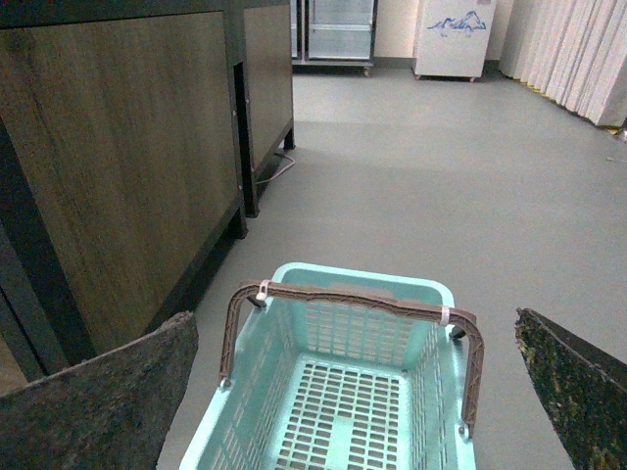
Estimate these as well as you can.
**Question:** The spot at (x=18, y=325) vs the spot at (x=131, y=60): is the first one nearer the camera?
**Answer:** Yes

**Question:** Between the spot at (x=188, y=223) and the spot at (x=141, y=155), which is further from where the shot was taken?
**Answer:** The spot at (x=188, y=223)

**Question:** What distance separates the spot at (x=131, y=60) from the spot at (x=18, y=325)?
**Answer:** About 37.0 centimeters

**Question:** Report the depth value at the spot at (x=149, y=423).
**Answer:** About 8.0 centimeters

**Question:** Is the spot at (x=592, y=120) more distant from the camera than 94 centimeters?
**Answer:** Yes

